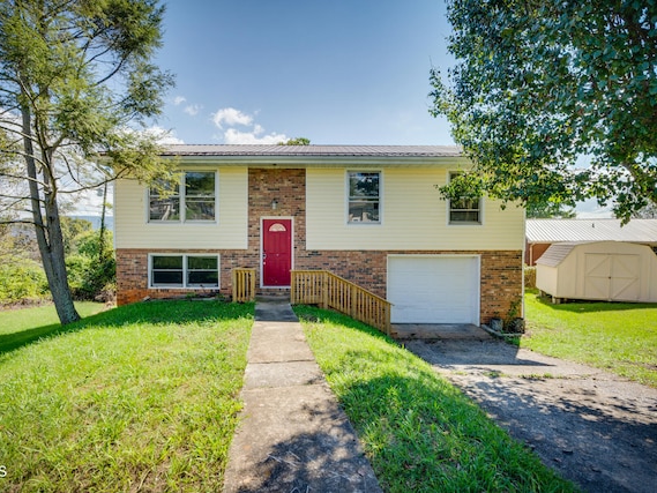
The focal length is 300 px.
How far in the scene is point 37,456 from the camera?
7.97 ft

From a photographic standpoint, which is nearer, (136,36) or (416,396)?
(416,396)

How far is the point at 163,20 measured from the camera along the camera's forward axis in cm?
856

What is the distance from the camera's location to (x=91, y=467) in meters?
2.37

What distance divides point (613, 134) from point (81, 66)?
32.6ft

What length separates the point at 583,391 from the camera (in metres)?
5.70

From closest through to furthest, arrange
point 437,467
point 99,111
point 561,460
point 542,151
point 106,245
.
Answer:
1. point 437,467
2. point 561,460
3. point 542,151
4. point 99,111
5. point 106,245

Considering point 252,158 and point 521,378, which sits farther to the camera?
point 252,158

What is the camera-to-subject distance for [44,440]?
8.66 feet

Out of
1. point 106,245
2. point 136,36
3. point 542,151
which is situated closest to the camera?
point 542,151

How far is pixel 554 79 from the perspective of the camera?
188 inches

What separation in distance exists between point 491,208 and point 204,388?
10035mm

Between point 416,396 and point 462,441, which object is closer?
point 462,441

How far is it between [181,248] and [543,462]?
971cm

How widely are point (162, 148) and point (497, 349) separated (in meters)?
11.1

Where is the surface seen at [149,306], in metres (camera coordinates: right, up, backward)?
(-5.05, -1.69, -8.22)

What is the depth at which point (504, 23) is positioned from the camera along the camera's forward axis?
5.73 m

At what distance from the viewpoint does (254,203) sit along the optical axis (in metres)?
9.76

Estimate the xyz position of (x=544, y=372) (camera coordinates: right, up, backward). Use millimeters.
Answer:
(4723, -2765, -6799)

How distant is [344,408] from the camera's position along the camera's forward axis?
329 cm

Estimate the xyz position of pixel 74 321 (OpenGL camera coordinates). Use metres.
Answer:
(-7.46, -2.20, -8.48)

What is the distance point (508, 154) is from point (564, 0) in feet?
9.01

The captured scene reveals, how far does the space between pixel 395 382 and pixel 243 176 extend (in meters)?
7.90
